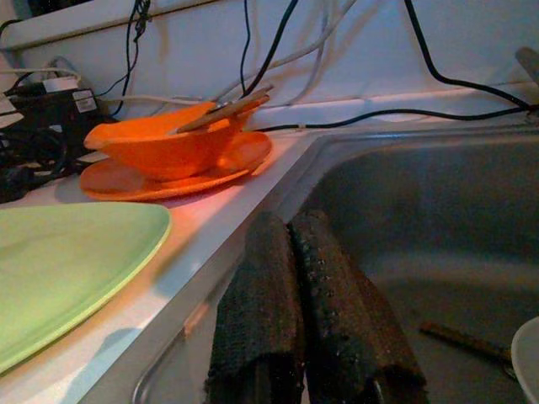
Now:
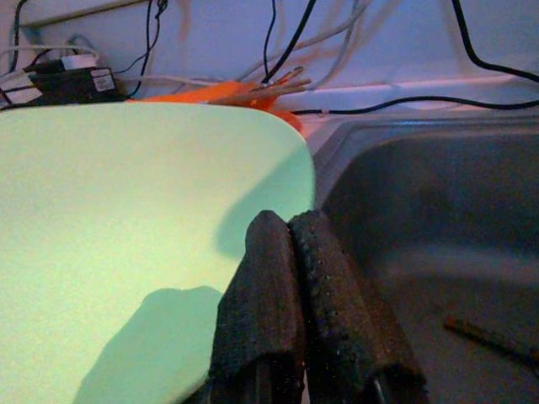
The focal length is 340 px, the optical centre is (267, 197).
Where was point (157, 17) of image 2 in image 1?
[135, 40]
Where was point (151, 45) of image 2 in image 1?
[131, 66]
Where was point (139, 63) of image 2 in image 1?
[120, 84]
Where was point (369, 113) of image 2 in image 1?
[343, 126]
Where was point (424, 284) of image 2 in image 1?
[400, 291]
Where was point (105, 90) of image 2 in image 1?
[87, 111]
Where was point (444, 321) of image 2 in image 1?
[420, 325]
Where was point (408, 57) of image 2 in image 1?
[377, 73]
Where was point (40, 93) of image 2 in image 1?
[22, 117]
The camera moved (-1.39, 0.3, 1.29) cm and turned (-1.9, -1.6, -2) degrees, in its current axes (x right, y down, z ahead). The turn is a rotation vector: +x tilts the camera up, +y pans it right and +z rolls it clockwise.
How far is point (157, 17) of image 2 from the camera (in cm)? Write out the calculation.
Same point in image 1: (135, 40)
Lens distortion: small
Without the rotation = (135, 40) rotated by (1.9, 1.6, 2) degrees = (150, 23)
Shift in x = 150 - 157 = -7 px, too small to triangulate
Depth by eye ≈ 53.4 cm
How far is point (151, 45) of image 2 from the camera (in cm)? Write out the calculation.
Same point in image 1: (131, 66)
Lens distortion: small
Without the rotation = (131, 66) rotated by (1.9, 1.6, 2) degrees = (145, 50)
Shift in x = 145 - 151 = -6 px, too small to triangulate
Depth by eye ≈ 57.8 cm
